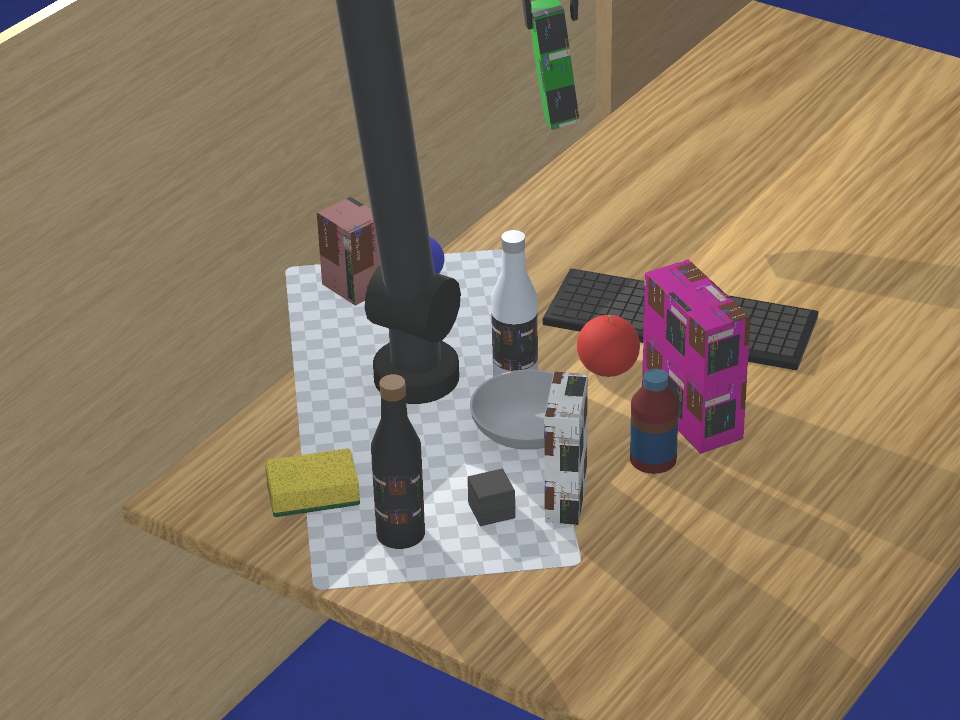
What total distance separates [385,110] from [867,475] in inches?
29.96

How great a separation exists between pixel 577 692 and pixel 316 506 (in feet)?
1.477

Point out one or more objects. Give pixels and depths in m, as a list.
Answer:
- box (565,447): 2.720 m

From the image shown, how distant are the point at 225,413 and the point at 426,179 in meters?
0.568

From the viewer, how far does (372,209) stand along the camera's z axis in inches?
111.70

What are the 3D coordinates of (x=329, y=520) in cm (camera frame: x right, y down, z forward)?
(-18.6, 19.9, 280.6)

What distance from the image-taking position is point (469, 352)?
10.125 feet

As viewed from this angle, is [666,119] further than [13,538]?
Yes

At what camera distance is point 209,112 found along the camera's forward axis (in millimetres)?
3265

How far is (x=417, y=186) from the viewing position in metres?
2.810

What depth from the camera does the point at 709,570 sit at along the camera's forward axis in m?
2.717

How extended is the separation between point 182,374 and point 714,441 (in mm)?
916

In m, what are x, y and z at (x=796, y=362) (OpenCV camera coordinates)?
(0.423, 0.003, 3.029)

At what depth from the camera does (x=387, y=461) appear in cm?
268.2

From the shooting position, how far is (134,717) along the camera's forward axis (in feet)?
11.854

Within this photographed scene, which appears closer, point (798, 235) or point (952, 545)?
point (952, 545)

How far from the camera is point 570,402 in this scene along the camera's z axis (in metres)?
2.719

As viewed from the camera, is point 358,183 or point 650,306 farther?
point 358,183
